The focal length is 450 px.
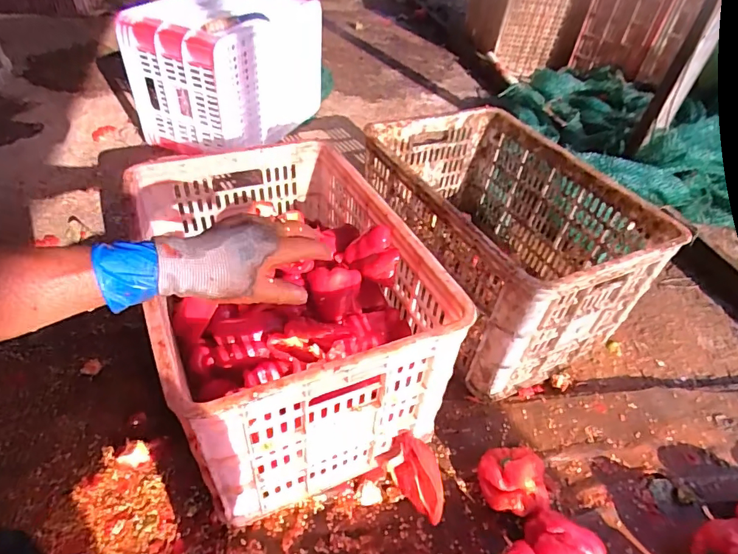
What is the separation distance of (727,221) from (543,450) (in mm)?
967

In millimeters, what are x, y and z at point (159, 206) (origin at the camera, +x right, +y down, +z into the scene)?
(-366, -124, 783)

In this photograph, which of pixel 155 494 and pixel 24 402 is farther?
pixel 24 402

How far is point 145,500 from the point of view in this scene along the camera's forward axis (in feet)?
2.10

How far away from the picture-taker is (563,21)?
181.9 cm

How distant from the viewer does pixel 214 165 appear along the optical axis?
0.77 meters

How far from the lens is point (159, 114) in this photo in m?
1.19

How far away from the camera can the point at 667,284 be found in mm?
1064

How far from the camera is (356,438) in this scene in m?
0.60

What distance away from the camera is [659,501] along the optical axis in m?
0.69

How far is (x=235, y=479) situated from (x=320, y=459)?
4.55 inches

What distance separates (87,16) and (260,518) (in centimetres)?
226.0

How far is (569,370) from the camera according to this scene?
0.85 metres

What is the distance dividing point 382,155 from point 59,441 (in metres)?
0.72

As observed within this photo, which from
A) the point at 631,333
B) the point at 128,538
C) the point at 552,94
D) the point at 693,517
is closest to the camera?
the point at 128,538

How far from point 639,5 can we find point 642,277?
4.739 ft

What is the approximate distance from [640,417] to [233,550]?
2.249ft

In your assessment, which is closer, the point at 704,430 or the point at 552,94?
the point at 704,430

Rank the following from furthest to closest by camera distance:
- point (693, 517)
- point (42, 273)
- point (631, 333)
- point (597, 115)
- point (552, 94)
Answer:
point (552, 94), point (597, 115), point (631, 333), point (693, 517), point (42, 273)

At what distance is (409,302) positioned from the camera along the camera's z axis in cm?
69.6

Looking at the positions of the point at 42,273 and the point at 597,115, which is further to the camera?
the point at 597,115

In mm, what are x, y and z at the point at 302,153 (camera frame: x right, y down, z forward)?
(-123, -229, 830)

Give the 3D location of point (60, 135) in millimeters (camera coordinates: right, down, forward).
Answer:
(-862, -395, 1255)
